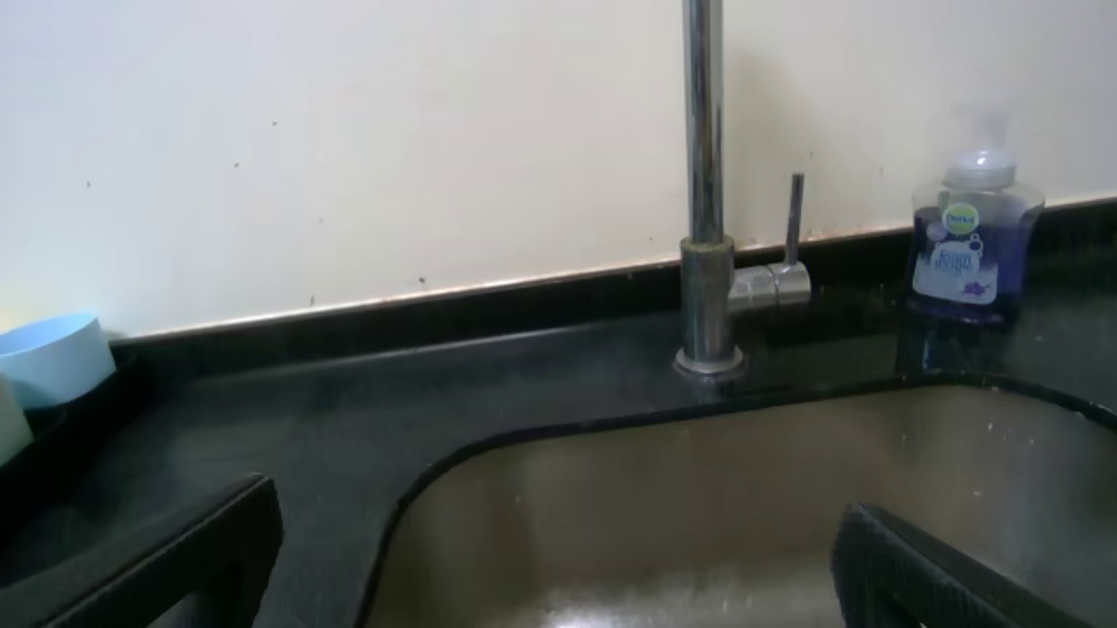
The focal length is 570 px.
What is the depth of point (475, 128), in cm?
45.0
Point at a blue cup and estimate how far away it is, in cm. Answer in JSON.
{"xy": [56, 358], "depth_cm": 43.0}
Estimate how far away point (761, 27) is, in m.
0.430
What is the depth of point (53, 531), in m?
0.364
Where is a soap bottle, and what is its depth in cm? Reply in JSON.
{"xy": [979, 210], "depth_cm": 41.3}
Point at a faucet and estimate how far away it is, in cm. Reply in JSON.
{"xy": [723, 290], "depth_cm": 40.3}
